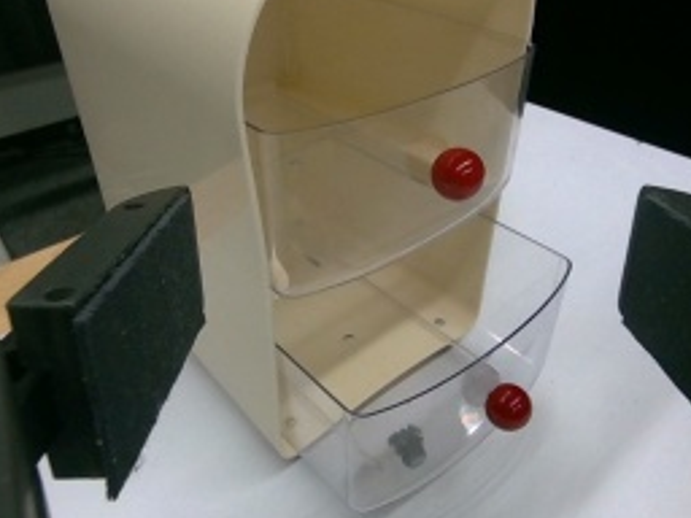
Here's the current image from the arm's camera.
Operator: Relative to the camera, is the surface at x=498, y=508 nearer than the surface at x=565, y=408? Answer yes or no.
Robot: yes
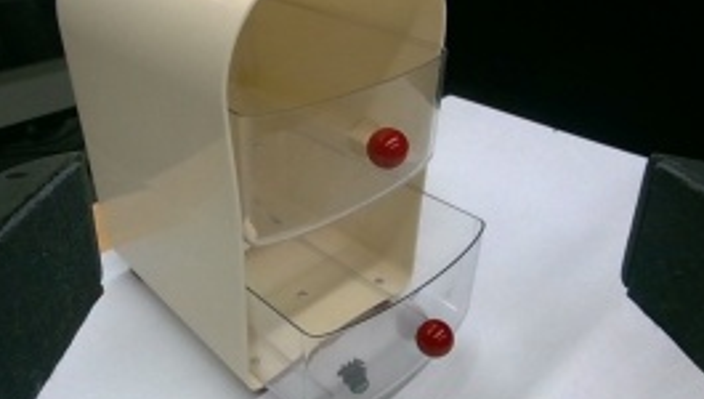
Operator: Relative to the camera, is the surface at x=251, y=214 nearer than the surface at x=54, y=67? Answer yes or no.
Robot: yes
